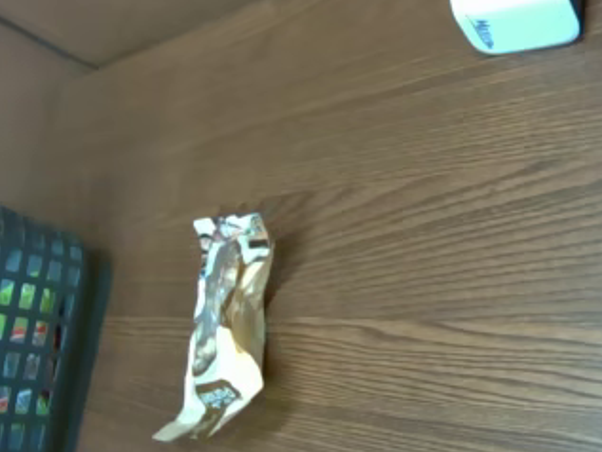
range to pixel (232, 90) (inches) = 29.0
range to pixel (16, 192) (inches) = 41.8
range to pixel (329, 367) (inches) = 20.2
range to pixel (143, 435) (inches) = 25.9
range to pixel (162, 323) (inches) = 27.3
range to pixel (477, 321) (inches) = 16.9
